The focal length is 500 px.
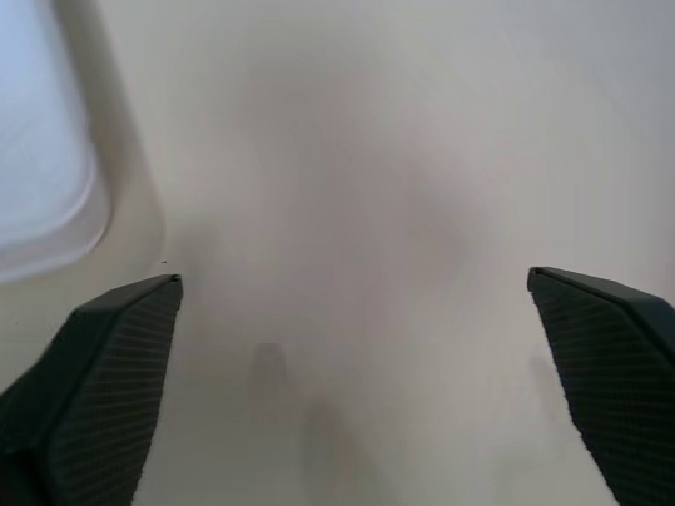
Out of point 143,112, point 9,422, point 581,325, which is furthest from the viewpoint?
point 143,112

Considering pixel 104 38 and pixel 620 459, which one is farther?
pixel 104 38

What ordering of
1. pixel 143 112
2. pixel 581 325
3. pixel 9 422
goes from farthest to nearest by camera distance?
pixel 143 112 > pixel 581 325 > pixel 9 422

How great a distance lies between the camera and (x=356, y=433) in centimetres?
13.2

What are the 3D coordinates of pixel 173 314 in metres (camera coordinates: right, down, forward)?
(-0.032, 0.012, 0.096)

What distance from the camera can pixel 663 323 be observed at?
7.0cm

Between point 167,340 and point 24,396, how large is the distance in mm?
34

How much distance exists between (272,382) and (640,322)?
0.088 m

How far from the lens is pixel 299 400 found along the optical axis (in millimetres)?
131

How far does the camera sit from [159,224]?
136 millimetres

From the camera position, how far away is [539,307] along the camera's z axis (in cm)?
10.1

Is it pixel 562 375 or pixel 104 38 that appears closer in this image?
pixel 562 375

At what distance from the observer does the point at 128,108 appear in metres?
0.143

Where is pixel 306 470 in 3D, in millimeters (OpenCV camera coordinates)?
(-8, 56, 127)

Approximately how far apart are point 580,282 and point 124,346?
75 mm

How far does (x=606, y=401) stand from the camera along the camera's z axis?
0.077m

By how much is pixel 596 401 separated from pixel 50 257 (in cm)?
12.5

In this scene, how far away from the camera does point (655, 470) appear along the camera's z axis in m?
0.068

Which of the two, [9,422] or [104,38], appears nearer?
[9,422]

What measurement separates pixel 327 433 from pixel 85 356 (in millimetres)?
81

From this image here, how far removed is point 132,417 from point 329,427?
68mm

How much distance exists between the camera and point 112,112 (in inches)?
5.53

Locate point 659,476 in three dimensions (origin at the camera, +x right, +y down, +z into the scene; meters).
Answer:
(0.043, 0.030, 0.067)
